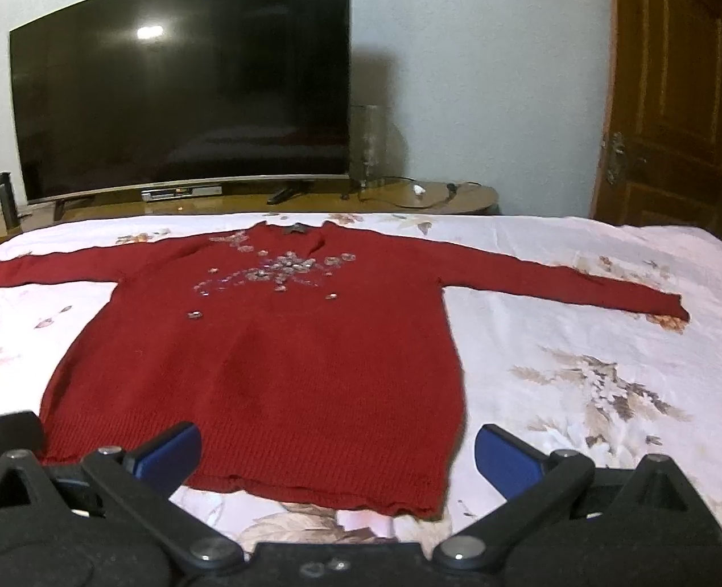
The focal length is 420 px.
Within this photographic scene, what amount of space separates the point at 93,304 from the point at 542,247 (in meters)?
0.75

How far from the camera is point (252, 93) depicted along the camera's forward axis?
1.14 metres

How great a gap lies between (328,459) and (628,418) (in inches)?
11.30

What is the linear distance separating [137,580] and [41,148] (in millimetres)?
1639

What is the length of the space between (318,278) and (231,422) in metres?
0.28

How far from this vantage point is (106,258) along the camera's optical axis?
635mm

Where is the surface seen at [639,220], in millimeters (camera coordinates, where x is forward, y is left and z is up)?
(1435, -1119, 314)

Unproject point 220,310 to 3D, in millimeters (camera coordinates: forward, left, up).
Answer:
(484, 165, -19)

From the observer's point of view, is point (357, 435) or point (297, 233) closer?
point (357, 435)

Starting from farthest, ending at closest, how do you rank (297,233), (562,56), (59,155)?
(562,56)
(59,155)
(297,233)

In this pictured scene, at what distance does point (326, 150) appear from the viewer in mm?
1235

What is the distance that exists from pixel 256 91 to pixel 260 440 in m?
1.11

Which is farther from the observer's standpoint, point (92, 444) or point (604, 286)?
point (604, 286)

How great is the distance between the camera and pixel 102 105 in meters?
1.10

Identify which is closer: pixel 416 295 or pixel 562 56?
pixel 416 295

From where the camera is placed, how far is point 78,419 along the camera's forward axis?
1.009 feet

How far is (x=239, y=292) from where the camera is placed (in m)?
0.53

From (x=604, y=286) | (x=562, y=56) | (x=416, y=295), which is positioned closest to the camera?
(x=416, y=295)

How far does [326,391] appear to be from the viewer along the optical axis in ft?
1.19

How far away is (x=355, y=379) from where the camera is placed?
14.94 inches

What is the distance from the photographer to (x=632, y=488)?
68mm

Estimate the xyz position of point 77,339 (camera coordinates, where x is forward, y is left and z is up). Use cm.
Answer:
(40.4, 31.9, -4.6)

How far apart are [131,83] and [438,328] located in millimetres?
1227
